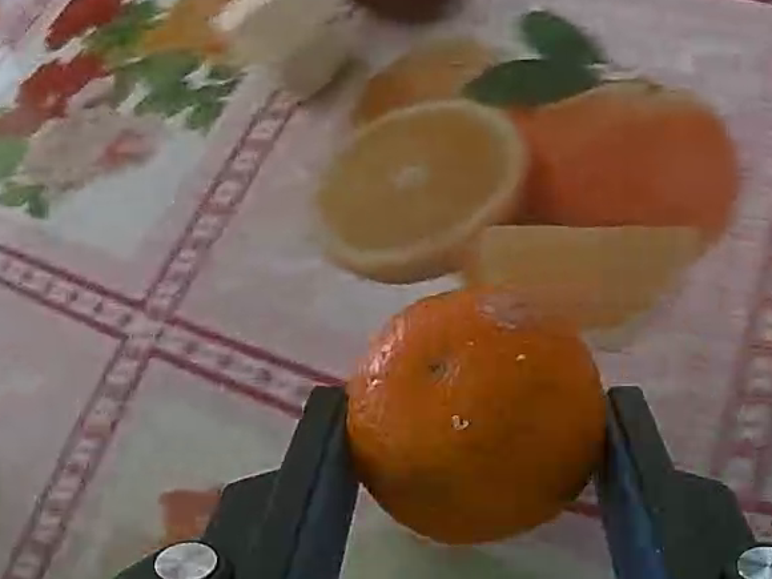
For the orange near (475, 407), the width is 34 mm.
The camera is separated from the orange near (475, 407) by 101 mm.
